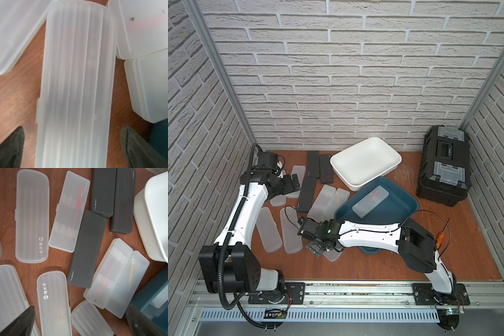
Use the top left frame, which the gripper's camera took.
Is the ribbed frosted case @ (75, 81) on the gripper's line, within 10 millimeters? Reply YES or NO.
NO
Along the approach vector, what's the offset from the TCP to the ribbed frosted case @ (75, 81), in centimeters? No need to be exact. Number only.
3
